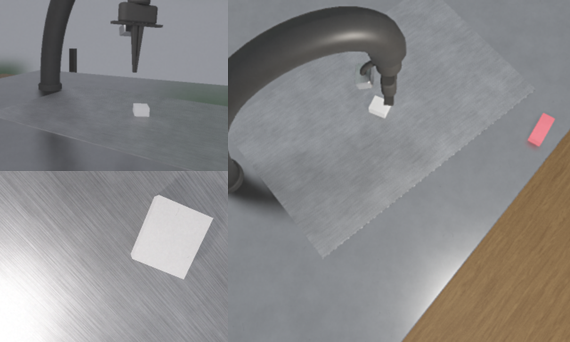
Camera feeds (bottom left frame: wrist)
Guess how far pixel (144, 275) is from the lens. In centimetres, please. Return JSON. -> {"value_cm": 21.6}
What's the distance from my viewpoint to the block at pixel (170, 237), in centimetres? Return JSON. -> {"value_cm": 18.8}
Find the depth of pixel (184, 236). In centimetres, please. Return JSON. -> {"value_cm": 18.8}
